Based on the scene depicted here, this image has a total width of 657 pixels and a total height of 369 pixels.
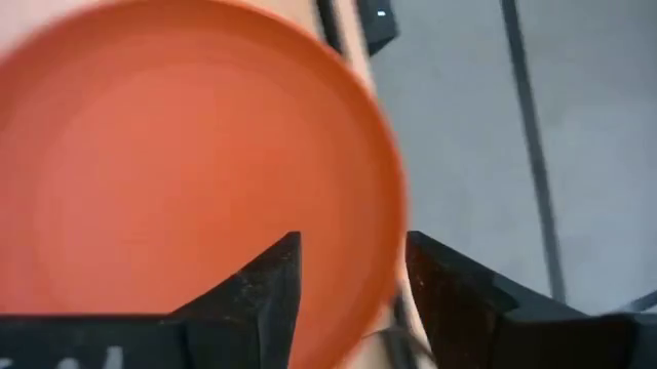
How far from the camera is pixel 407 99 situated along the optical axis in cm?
119.3

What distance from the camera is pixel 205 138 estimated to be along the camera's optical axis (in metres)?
0.193

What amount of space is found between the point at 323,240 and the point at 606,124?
1.786 metres

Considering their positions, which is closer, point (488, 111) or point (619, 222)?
point (488, 111)

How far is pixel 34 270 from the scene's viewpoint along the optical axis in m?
0.174

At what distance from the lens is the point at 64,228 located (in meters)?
0.178

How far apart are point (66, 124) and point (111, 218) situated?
2.15 inches

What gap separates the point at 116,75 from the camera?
7.02 inches

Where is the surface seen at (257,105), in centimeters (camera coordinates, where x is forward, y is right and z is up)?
(20.2, -4.2, 4.9)

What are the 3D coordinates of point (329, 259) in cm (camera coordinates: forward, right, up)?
(22.0, 0.2, -4.9)

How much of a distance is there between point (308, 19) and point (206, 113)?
8.5cm

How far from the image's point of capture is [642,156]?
153.4 centimetres

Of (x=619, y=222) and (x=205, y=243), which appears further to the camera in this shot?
(x=619, y=222)

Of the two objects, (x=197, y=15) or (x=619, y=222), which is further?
(x=619, y=222)

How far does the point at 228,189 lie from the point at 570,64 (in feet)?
5.566

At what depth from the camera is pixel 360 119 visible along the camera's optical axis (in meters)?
0.217

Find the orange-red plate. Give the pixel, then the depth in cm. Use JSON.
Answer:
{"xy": [196, 174], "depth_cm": 19.3}

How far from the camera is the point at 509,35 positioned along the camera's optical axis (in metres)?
1.304
